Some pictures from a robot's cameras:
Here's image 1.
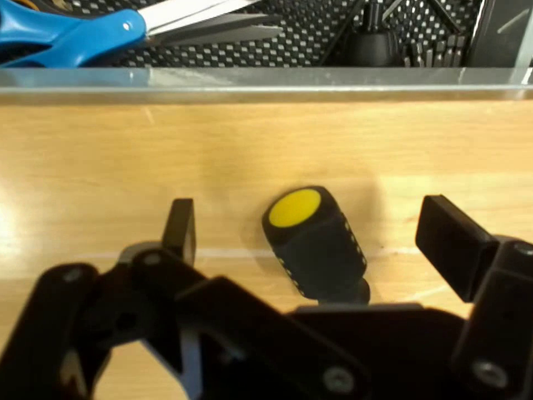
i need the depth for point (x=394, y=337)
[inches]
3.3 inches from the camera.
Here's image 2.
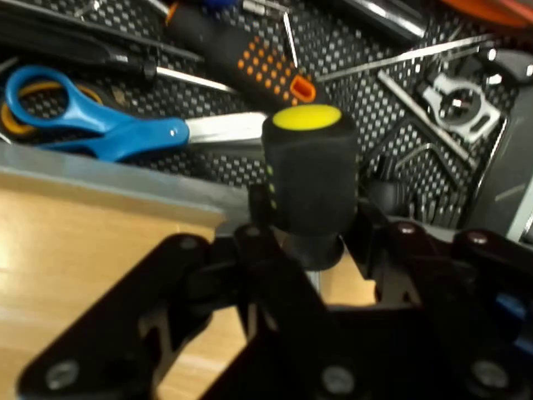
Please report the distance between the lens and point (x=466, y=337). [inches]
It's about 3.0 inches away.
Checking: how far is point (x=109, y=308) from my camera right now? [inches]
Its depth is about 3.5 inches.
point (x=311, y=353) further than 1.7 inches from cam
yes
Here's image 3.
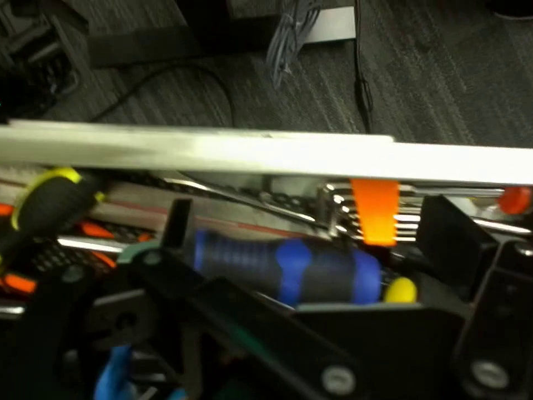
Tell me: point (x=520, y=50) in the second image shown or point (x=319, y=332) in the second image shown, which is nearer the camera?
Point (x=319, y=332) in the second image shown is in front.
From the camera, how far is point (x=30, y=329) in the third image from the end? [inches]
Depth: 3.2 inches.
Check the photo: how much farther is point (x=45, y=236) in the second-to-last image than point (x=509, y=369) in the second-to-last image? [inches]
4.1 inches, approximately.
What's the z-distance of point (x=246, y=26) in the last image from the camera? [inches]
About 41.7 inches.
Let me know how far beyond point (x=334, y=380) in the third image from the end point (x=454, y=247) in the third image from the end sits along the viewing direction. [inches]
The gap is 2.9 inches.
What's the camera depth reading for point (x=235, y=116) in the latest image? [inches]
43.7 inches, roughly.
